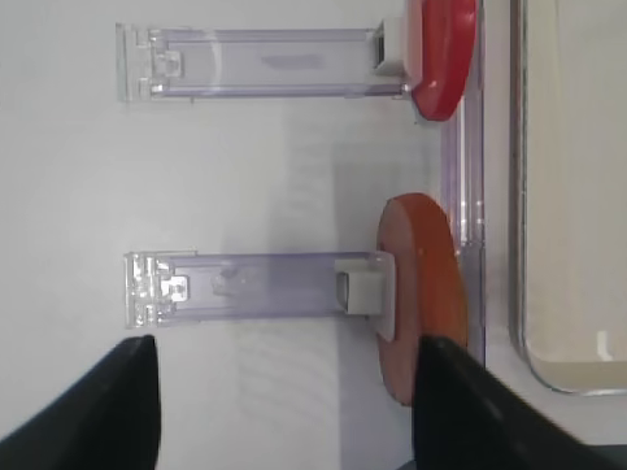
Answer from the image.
Q1. Find the depth of the point at (583,194). (in cm) Tell me briefly.
A1. 34.7 cm, roughly.

Q2. the depth at the point at (396,462)? (in cm) Tell me briefly.
A2. Maybe 34.6 cm.

Q3. Quick one: depth of the point at (49,305)? (in cm) Tell me briefly.
A3. I'd estimate 32.4 cm.

Q4. What distance is there between the point at (204,75) and the point at (386,100)? (in cm) Tell me briefly.
A4. About 9.6 cm.

Q5. What's the 3D distance the point at (264,114) to the point at (213,395)? (in cm) Tell me briefly.
A5. About 14.9 cm, straight-line.

Q6. Measure the point at (49,305) to the point at (583,194), straight line. (in cm) Tell me briefly.
A6. It comes to 28.6 cm.

